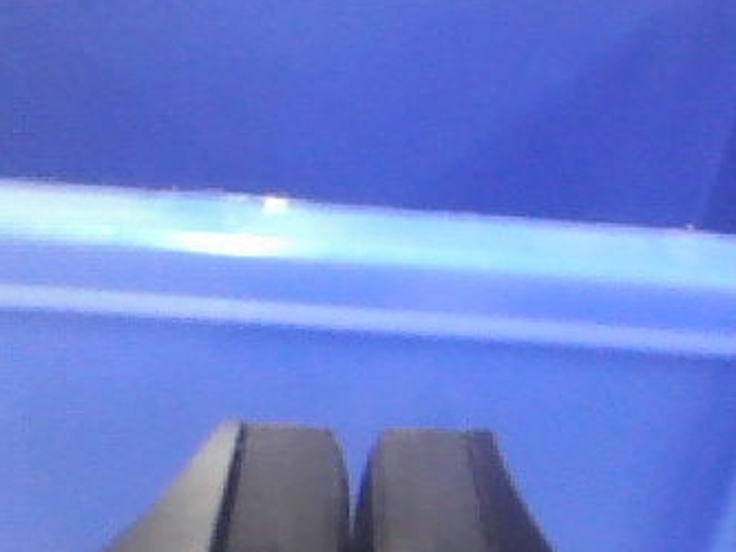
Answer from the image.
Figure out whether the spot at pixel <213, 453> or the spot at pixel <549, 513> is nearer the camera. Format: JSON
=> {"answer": "spot at pixel <213, 453>"}
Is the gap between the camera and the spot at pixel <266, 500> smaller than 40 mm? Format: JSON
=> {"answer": false}
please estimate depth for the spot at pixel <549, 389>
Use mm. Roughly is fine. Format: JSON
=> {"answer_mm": 196}
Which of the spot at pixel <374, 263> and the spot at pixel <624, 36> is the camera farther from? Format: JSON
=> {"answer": "spot at pixel <624, 36>"}
